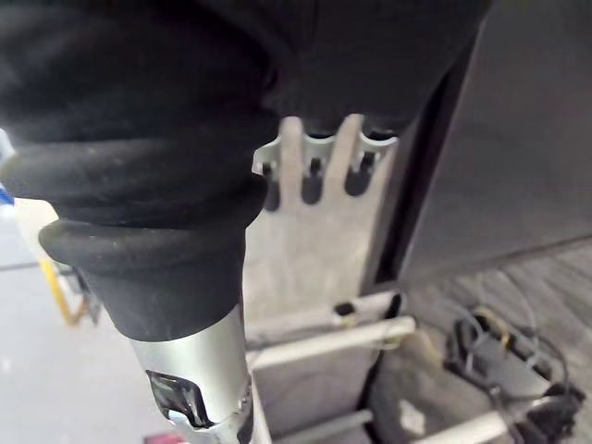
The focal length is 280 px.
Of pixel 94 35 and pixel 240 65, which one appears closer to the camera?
pixel 94 35

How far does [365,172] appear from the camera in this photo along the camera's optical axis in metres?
0.194

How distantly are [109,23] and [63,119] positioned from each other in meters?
0.032

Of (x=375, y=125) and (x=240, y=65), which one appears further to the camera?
(x=375, y=125)

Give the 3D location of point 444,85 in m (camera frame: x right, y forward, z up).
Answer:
(0.105, 0.188, 0.100)

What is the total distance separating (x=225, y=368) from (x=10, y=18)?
17.2 cm

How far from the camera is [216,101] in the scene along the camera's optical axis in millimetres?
87

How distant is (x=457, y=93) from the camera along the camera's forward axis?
0.634 ft

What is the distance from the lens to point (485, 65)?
0.189 metres

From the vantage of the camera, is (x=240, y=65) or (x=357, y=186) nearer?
(x=240, y=65)

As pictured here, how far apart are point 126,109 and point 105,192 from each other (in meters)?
0.029

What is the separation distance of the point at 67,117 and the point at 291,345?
0.911 meters

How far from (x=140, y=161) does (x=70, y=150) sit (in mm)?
21

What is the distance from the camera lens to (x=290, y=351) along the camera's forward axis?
892mm

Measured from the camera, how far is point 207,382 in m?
0.165

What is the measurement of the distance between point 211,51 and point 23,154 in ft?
0.224

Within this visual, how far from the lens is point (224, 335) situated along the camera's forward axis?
15.6cm

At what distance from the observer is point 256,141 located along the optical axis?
0.339 ft

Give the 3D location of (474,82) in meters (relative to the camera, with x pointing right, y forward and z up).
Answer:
(0.129, 0.193, 0.105)

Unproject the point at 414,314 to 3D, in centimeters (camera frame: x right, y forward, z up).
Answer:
(41.5, 91.6, -27.1)

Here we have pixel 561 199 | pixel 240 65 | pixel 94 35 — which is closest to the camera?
pixel 94 35

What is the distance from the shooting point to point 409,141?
0.199 m

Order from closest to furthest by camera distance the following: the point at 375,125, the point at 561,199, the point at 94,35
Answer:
the point at 94,35, the point at 375,125, the point at 561,199
